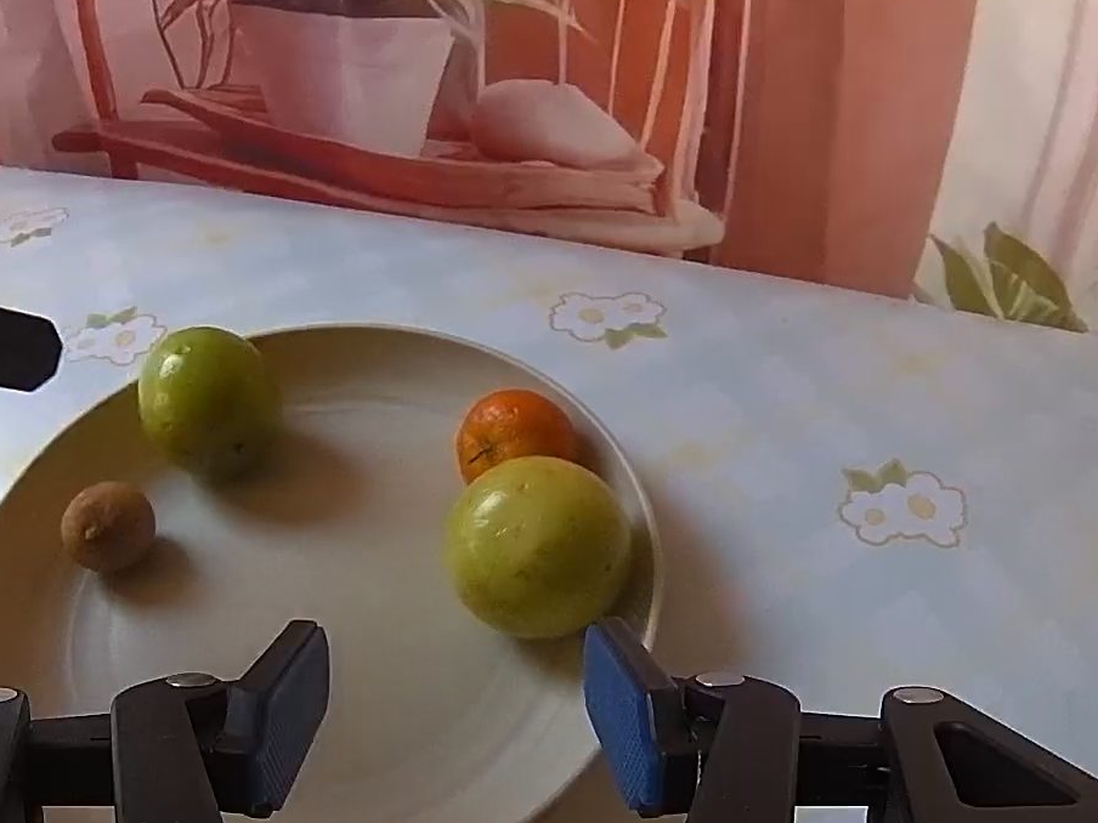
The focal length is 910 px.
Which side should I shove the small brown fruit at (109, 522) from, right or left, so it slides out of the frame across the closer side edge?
right

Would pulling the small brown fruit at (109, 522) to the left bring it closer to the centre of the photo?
no

